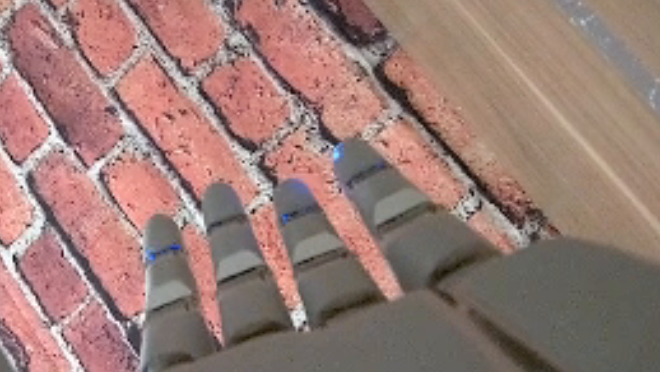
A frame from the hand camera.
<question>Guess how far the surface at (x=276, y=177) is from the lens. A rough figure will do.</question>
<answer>57 cm.</answer>
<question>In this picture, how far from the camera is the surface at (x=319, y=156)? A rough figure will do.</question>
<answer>57 cm.</answer>
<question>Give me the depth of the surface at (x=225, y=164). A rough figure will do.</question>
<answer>57 cm.</answer>
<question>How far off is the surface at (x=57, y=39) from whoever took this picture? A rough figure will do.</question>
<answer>57 cm.</answer>
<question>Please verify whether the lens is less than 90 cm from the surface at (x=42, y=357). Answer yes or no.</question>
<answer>Yes.</answer>
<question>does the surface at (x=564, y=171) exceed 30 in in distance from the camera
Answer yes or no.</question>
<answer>No.</answer>
